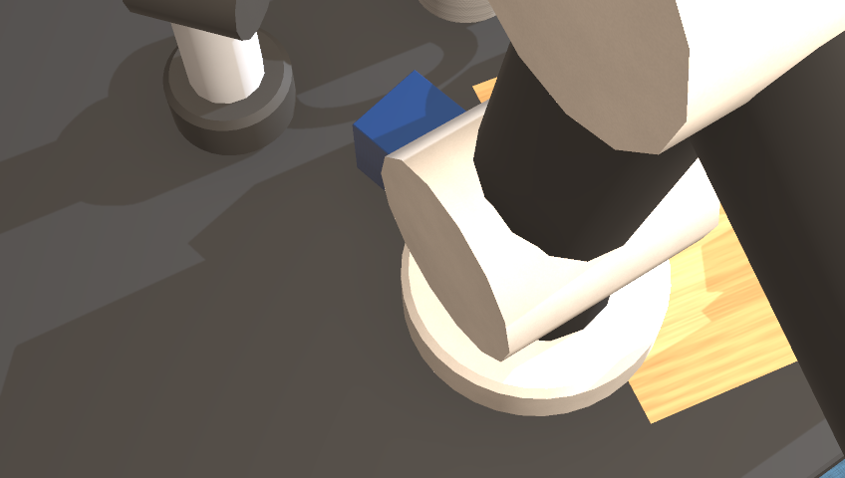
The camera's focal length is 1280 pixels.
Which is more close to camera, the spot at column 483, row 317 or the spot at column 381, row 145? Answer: spot at column 483, row 317
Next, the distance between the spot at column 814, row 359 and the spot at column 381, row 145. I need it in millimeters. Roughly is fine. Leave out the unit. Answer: 331
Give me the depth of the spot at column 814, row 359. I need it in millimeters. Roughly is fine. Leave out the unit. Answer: 389
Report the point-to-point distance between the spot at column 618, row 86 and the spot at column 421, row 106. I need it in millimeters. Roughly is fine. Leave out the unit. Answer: 367
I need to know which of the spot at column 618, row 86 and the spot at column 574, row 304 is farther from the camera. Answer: spot at column 574, row 304
